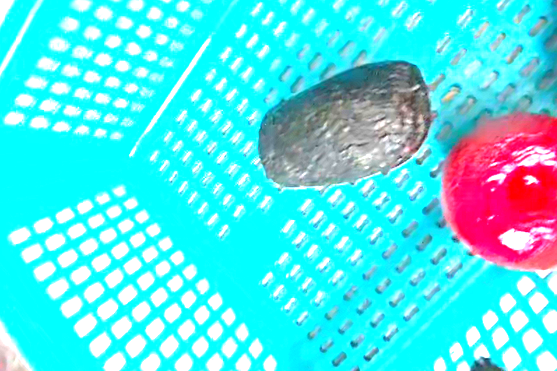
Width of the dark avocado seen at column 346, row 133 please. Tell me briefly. Maybe 4.6 centimetres.
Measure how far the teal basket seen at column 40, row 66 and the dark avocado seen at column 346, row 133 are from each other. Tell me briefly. Around 14.1 centimetres.
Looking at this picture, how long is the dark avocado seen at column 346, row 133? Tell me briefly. Probably 8.2 centimetres.
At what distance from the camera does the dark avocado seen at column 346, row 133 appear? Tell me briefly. 20.6 centimetres, roughly.
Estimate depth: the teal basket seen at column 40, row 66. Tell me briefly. Close to 21.5 centimetres.
